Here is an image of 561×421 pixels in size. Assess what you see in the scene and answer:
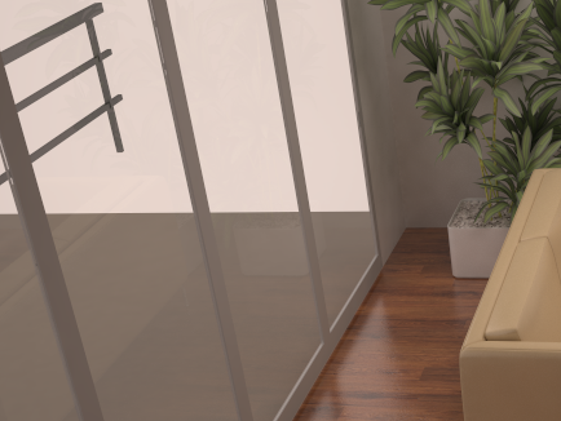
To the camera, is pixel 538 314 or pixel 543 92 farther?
pixel 543 92

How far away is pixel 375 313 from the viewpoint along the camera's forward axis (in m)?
6.11

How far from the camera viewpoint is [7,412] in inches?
126

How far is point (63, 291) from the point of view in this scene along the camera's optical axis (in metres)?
3.48

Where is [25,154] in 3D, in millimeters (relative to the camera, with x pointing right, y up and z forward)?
(-713, 152, 3325)

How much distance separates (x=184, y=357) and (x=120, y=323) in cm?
48

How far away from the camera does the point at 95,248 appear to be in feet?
12.0

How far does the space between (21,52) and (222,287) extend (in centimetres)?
149

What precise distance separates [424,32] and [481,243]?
4.17 feet

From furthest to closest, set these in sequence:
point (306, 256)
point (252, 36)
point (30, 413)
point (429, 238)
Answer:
point (429, 238)
point (306, 256)
point (252, 36)
point (30, 413)

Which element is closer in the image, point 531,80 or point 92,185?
point 92,185

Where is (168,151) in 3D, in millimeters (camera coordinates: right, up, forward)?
(-392, 204, 4149)

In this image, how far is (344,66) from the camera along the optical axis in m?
5.99

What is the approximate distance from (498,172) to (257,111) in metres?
1.78

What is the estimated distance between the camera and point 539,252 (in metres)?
4.55

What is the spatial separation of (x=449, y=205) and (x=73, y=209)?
3.78 metres

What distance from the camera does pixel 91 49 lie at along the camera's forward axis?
3.69 meters

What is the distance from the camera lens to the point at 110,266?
3.75 metres

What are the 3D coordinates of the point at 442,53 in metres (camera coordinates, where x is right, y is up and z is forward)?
(0.93, 0.89, 6.59)

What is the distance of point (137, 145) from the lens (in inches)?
155

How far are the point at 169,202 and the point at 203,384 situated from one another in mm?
730

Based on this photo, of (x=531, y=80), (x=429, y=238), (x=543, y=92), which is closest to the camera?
(x=543, y=92)

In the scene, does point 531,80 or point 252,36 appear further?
point 531,80
